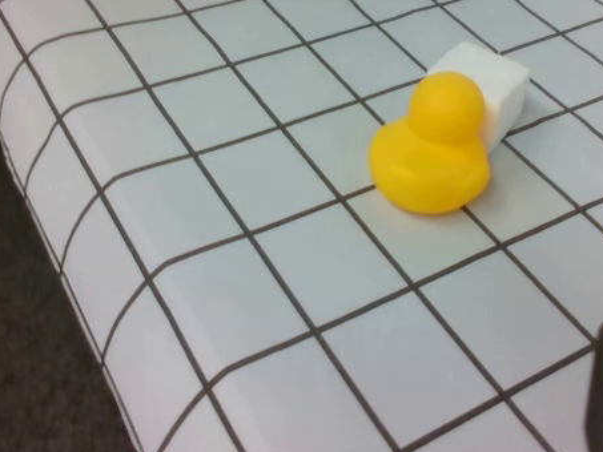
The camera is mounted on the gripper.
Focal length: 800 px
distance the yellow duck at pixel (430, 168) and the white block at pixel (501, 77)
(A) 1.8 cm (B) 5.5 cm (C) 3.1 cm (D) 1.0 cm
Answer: B
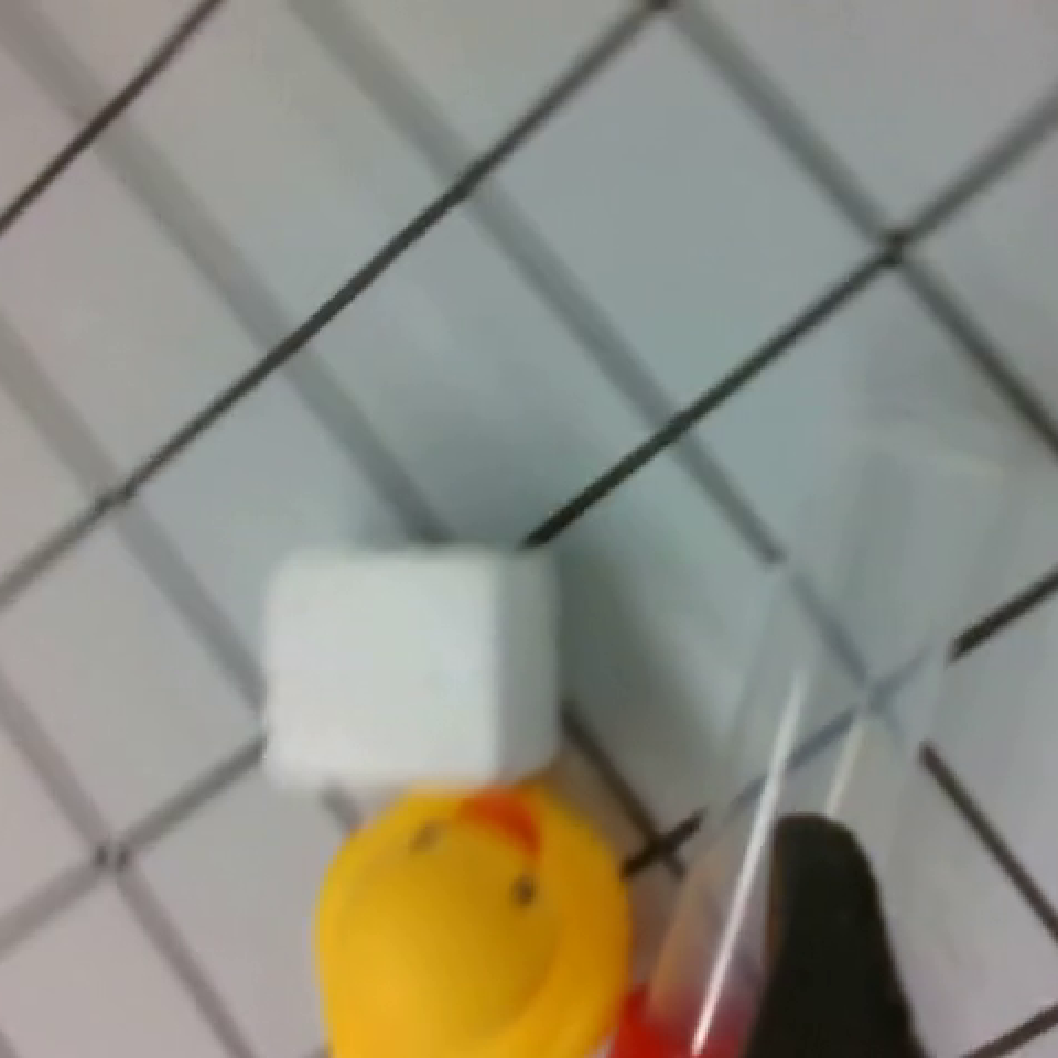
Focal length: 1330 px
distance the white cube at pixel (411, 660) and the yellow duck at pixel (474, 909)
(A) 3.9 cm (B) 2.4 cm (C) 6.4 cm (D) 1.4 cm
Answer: A
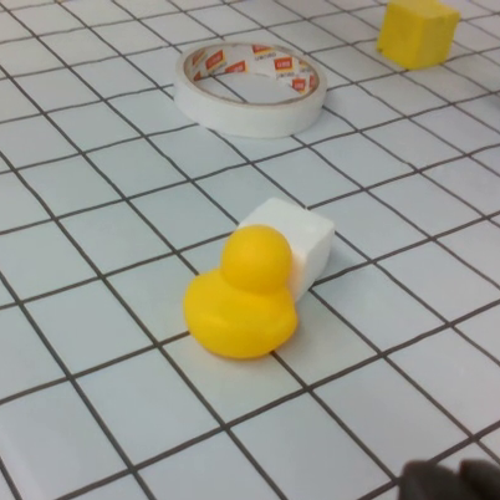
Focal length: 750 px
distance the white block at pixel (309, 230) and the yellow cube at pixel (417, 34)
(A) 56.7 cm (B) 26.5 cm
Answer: B
